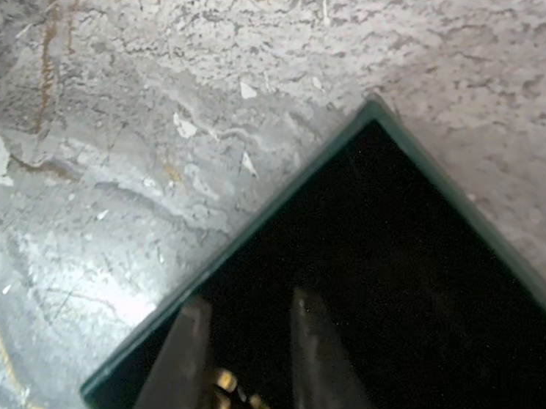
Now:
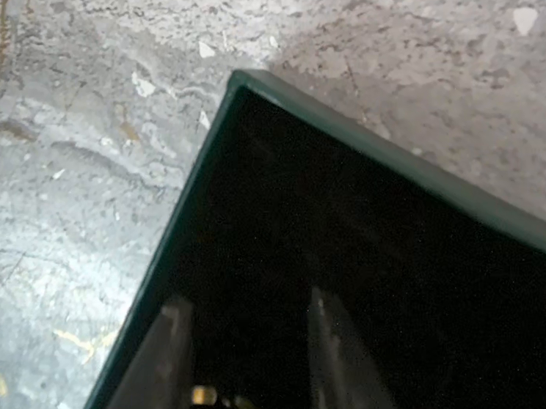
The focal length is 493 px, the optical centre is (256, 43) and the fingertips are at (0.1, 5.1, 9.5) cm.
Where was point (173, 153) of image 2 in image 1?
[216, 195]
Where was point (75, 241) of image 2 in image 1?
[120, 282]
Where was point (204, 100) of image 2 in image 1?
[246, 141]
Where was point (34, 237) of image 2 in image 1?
[80, 277]
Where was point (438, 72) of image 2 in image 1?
[492, 114]
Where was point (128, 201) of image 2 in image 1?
[172, 243]
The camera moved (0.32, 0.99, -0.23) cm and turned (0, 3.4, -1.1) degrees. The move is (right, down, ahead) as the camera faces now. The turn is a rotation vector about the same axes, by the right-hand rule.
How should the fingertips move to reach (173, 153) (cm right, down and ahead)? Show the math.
In image 1: (216, 195)
Lens distortion: small
Without the rotation = (216, 195) rotated by (0, -3.4, 1.1) degrees = (183, 195)
Disparity in y = 195 - 153 = 42 px
Pixels from centre = 195 - 43 = 152 px
Depth = (focal length × move down - pixels from centre × move ahead) / disparity = (493 × 0.99 - 152 × (-0.23)) / 42 = (488.07 - (-34.96)) / 42 = 523.03 / 42 = 12.5 cm
Right of the camera ≈ -2.1 cm
Down from the camera ≈ 2.6 cm
From the fingertips = (right, down, depth) - fingertips = (-2.1, 2.6, 12.5) - (0.1, 5.1, 9.5) = (-2.2, -2.5, 3.0) cm
Is that point where the fingertips would close? no
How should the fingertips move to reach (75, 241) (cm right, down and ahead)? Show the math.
In image 1: (120, 282)
Lens distortion: small
Without the rotation = (120, 282) rotated by (0, -3.4, 1.1) degrees = (83, 283)
Disparity in y = 283 - 241 = 42 px
Pixels from centre = 283 - 43 = 240 px
Depth = (focal length × move down - pixels from centre × move ahead) / disparity = (493 × 0.99 - 240 × (-0.23)) / 42 = (488.07 - (-55.2)) / 42 = 543.27 / 42 = 12.9 cm
Right of the camera ≈ -4.7 cm
Down from the camera ≈ 4.8 cm
From the fingertips = (right, down, depth) - fingertips = (-4.7, 4.8, 12.9) - (0.1, 5.1, 9.5) = (-4.8, -0.3, 3.4) cm
Is that point where the fingertips would close? no
